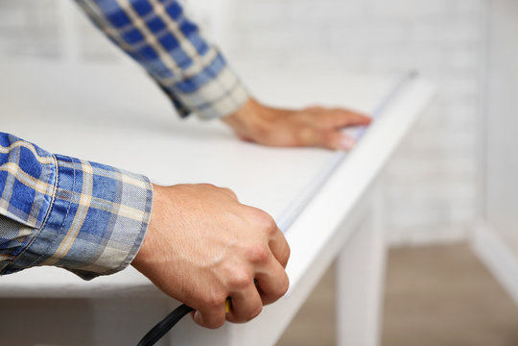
distance camera the shirt cuff at (91,220)
In millimeters, please.
694 millimeters.
